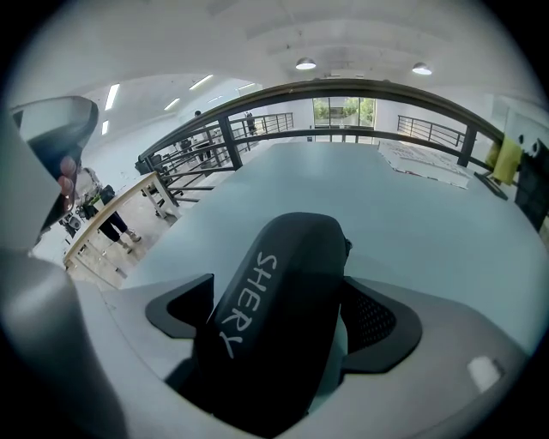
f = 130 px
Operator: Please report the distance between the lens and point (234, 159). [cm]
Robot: 80.4
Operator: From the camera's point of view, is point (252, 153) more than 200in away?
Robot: Nope.
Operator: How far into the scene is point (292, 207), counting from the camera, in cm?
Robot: 18.3
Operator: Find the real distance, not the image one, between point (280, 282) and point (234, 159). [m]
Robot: 0.875
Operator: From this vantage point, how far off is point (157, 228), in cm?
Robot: 152.4
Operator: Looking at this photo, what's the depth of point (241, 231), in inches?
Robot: 6.4
